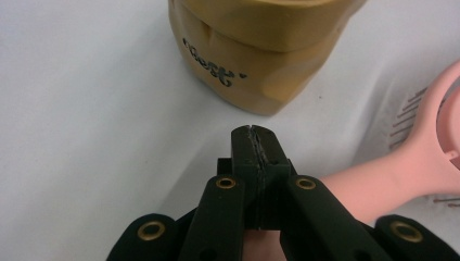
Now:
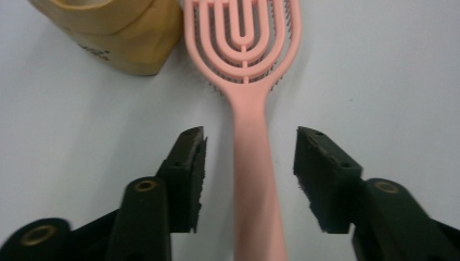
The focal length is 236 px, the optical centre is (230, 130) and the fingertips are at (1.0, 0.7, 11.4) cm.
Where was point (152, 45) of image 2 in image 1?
[298, 80]
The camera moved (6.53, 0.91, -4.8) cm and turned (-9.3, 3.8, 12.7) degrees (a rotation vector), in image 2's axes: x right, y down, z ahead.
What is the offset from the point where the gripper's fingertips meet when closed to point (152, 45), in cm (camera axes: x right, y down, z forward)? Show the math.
Match in image 1: (298, 80)
Lens distortion: small
Corrected for the turn = (298, 80) rotated by (9.3, -3.8, -12.7) degrees = (267, 27)
Parallax in x = 267 - 152 = 115 px
Pixels from centre = 267 - 230 = 37 px
Depth = (focal length × move right - pixels from centre × move ahead) / parallax = (236 × 6.53 - 37 × (-4.8)) / 115 = (1541.08 - (-177.6)) / 115 = 1718.68 / 115 = 14.9 cm
Right of the camera = (x - centre x) × depth / focal length = (152 - 230) × 14.9 / 236 = -4.9 cm
Down from the camera = (y - centre y) × depth / focal length = (45 - 130) × 14.9 / 236 = -5.4 cm
From the fingertips = (right, down, depth) - fingertips = (-4.9, -5.4, 14.9) - (1.0, 0.7, 11.4) = (-5.9, -6.1, 3.5) cm
Between the fingers? no
